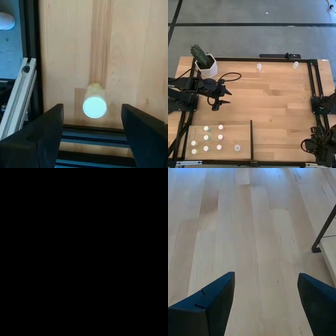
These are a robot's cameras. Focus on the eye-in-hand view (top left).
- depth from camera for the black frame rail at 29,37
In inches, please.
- 8.4 in
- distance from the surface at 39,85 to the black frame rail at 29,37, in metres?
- 0.073 m
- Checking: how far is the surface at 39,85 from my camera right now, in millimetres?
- 233 mm
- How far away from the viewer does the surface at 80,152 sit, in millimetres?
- 261 mm
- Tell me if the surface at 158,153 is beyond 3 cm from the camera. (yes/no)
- Yes
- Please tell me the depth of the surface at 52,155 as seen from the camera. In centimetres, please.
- 7.5 cm
